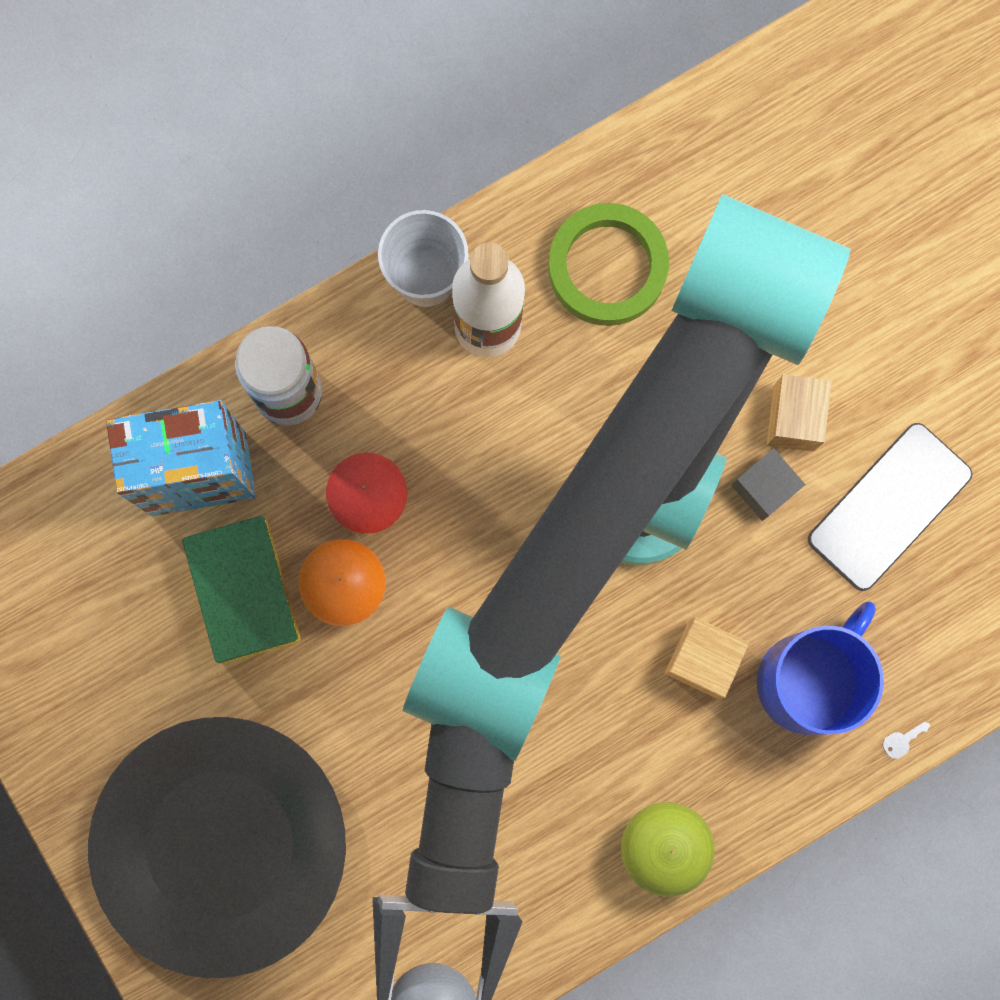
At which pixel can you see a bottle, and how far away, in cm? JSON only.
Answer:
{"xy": [488, 302], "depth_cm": 154.2}

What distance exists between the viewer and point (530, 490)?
169.5cm

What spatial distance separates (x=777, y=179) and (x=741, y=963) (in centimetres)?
122.7

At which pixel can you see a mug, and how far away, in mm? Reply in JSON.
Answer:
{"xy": [823, 677], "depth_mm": 1674}

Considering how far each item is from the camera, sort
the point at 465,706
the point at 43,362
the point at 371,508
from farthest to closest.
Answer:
the point at 43,362 > the point at 371,508 > the point at 465,706

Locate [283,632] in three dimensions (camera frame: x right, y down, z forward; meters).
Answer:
(-0.186, 0.114, 1.642)

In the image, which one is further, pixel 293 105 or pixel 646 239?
pixel 293 105

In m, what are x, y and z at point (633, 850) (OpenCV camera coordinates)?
(0.112, 0.293, 1.598)

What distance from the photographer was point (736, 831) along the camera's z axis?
1661 millimetres

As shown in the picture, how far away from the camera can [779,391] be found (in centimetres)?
166.2

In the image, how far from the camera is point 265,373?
1554 mm

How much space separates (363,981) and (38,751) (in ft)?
1.133

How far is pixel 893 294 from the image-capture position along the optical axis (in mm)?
1721

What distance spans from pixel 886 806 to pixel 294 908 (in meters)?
1.175

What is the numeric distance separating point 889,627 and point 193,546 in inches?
24.15

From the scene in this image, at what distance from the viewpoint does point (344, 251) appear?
2.665m

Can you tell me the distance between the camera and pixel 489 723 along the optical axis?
133.7 cm

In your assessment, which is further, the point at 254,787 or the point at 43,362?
the point at 43,362

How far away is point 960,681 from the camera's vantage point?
1679 mm
